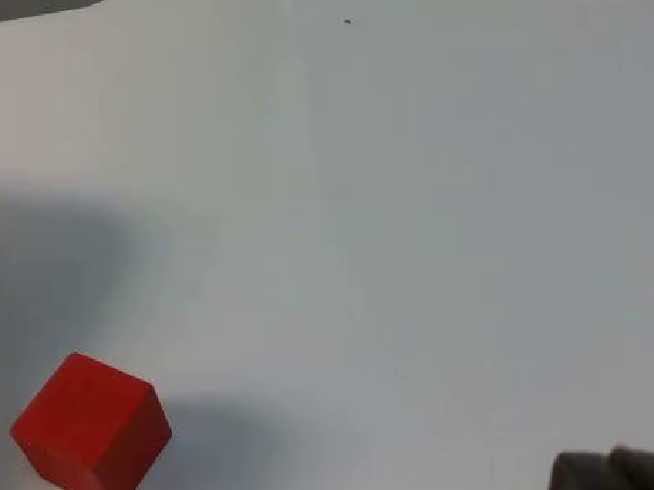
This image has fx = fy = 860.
Question: Tell me the distance from the viewpoint to the spot at pixel column 9, row 125. (Unit: millimetres)
Answer: 620 mm

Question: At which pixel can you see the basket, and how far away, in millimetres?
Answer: can't see any basket

Question: Find a cube. Give the pixel, then the depth in millimetres.
Answer: column 91, row 429, 385 mm

